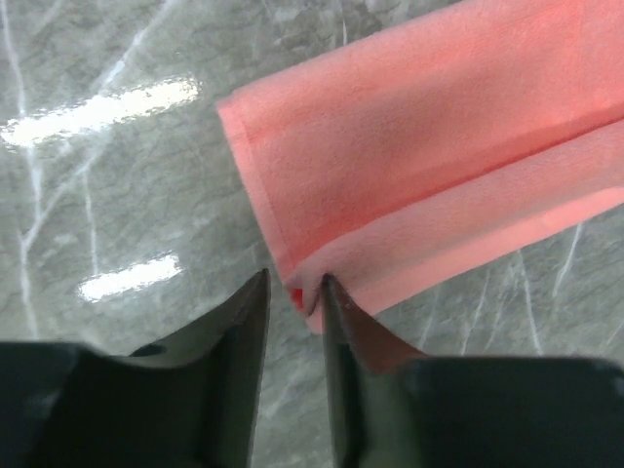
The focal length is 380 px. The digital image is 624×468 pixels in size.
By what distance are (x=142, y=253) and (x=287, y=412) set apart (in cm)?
11.9

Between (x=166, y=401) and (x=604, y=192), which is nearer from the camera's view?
(x=166, y=401)

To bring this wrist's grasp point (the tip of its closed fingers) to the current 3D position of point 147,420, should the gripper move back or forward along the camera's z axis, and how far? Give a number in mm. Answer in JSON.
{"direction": "back", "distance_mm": 100}

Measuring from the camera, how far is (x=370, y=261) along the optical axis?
0.552ft

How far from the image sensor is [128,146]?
164 millimetres

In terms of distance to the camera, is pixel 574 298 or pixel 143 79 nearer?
pixel 143 79

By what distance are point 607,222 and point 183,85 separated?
0.799 feet

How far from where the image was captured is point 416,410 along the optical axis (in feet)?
0.104

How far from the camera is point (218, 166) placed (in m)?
0.174

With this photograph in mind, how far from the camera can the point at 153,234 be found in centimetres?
17.6

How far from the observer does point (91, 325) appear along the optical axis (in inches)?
7.15

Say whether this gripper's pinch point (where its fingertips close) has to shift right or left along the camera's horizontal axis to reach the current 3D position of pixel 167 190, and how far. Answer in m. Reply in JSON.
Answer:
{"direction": "left", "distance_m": 0.059}

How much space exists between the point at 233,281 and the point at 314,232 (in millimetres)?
53

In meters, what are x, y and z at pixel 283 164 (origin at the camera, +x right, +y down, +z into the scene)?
(-0.011, -0.029, 0.153)

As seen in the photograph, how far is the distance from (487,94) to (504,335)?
14.4 cm

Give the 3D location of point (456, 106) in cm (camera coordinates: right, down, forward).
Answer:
(6.3, -5.6, 16.4)

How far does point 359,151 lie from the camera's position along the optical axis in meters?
0.159

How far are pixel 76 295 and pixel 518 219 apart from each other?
0.702ft

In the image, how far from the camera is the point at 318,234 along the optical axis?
16.5 cm

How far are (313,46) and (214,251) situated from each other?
104mm

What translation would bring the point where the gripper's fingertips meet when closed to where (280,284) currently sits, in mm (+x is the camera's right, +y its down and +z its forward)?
(-10, 7, 45)

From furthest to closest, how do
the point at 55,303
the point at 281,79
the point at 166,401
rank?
the point at 55,303 > the point at 281,79 > the point at 166,401

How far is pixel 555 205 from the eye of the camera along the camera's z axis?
7.35 inches

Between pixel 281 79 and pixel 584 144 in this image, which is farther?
pixel 584 144

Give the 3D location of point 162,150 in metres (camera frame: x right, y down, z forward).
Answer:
(-0.065, -0.038, 0.167)

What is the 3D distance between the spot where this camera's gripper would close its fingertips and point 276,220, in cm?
2.8

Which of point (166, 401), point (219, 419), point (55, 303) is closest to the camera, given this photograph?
point (166, 401)
